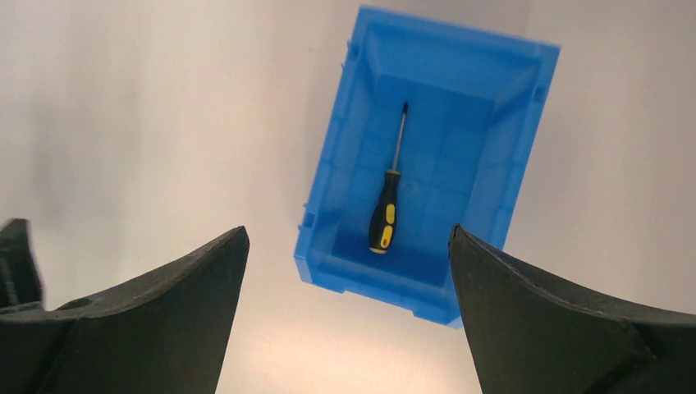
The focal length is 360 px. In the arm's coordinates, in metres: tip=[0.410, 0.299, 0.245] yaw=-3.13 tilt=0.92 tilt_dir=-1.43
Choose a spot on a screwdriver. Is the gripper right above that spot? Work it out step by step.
Screwdriver: at (382, 223)
Spot straight below the gripper: (381, 216)
Error right in the picture ≈ 0.002 m
Error up in the picture ≈ -0.007 m
Picture right, in the arm's axes = (cos(yaw), sin(yaw)) = (cos(-3.13), sin(-3.13)) = (-1.000, -0.012)
Picture up, in the arm's axes = (-sin(yaw), cos(yaw)) = (0.012, -1.000)
Move = error right × picture right + error up × picture up = 0.002 × (-1.000, -0.012) + (-0.007) × (0.012, -1.000) = (-0.002, 0.007) m
New position = tip + move = (0.410, 0.299) + (-0.002, 0.007) = (0.408, 0.306) m
Distance to move = √((-0.002)² + 0.007²) = 0.007 m
Lined up (within 0.02 m)? 0.007 < 0.02, so yes
